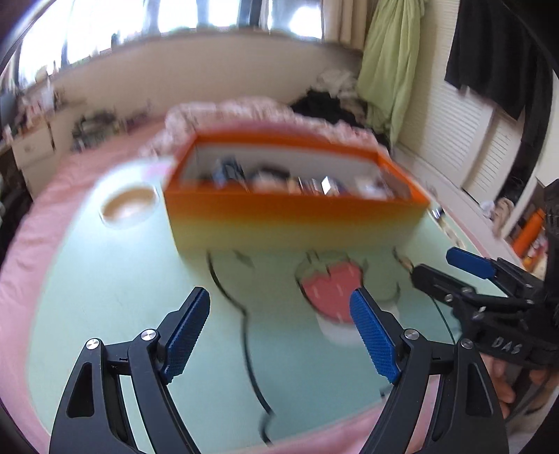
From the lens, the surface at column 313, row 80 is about 43.4 in away.
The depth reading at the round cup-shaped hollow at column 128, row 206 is 8.4 in.
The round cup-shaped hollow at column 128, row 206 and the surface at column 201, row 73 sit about 46.4 in from each other.
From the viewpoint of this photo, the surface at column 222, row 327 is 5.6 in away.
